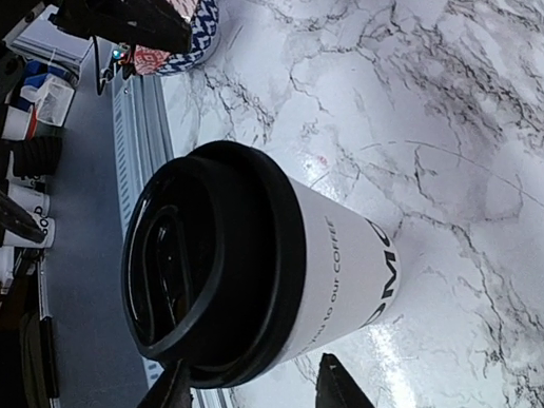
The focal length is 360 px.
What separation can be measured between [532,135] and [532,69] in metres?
0.038

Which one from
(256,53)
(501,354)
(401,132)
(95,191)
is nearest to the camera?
(501,354)

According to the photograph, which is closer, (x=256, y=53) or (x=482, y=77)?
(x=482, y=77)

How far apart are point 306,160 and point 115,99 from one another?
1.312ft

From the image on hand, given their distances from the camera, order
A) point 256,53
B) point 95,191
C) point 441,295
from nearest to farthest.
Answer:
point 441,295 → point 256,53 → point 95,191

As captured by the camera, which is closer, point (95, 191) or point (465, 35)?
point (465, 35)

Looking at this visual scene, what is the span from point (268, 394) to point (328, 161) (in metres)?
0.167

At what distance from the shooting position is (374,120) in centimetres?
21.8

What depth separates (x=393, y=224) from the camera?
200 mm

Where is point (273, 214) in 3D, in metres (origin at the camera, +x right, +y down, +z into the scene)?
(0.000, 0.003, 0.101)

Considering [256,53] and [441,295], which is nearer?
[441,295]

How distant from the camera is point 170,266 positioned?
0.117 meters

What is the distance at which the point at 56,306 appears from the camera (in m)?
0.567

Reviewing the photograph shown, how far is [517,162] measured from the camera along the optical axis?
157 mm

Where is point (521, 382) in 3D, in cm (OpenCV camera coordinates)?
(12.3, 8.8, 13.5)

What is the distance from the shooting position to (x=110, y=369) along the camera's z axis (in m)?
0.395

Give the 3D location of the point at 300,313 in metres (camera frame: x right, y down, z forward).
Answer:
(0.008, 0.031, 0.099)

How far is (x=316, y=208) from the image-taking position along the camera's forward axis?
12.0 centimetres

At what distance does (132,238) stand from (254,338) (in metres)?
0.066

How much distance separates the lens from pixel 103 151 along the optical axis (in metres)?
0.511

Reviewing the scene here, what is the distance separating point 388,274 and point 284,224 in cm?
9.2

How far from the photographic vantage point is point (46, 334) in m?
0.577

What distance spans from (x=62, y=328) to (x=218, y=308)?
0.593 metres
